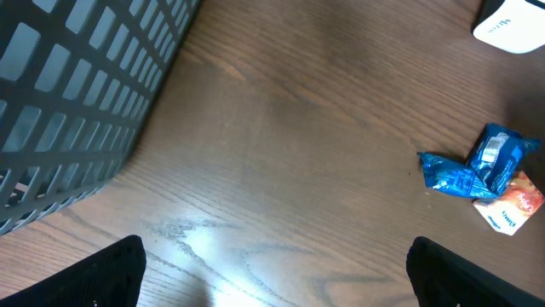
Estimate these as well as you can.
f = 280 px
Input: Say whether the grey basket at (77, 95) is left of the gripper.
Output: yep
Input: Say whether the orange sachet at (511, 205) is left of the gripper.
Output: nope
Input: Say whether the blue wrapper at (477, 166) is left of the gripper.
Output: nope
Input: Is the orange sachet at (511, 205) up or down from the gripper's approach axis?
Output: You'd move down.
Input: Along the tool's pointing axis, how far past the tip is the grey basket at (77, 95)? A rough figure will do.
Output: It's 11 cm.
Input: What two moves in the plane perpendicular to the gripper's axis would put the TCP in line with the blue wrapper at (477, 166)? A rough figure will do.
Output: Move the gripper 27 cm right and 10 cm down.
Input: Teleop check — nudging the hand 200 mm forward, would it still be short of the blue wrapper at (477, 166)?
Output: yep
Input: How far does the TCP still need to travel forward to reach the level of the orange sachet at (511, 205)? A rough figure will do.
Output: Still 23 cm.
